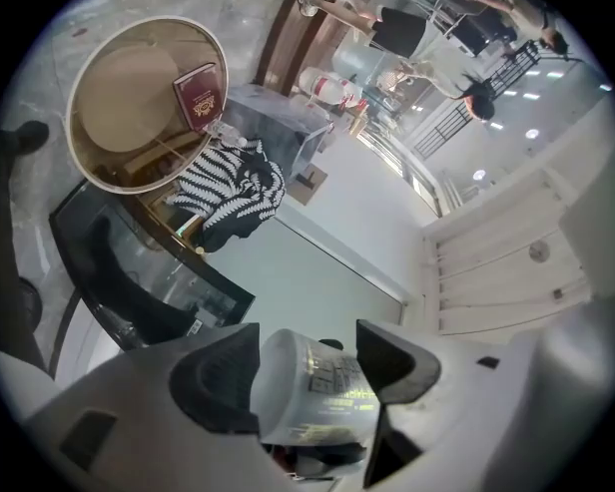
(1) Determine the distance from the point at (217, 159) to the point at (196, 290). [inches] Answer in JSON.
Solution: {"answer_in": 27.0}
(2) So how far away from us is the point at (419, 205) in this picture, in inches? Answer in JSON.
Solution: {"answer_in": 101.4}
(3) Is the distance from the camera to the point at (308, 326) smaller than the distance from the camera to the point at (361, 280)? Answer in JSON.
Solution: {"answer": true}
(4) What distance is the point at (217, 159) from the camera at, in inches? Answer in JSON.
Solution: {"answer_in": 26.7}
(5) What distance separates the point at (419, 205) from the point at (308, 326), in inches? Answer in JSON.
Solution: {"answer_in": 120.6}
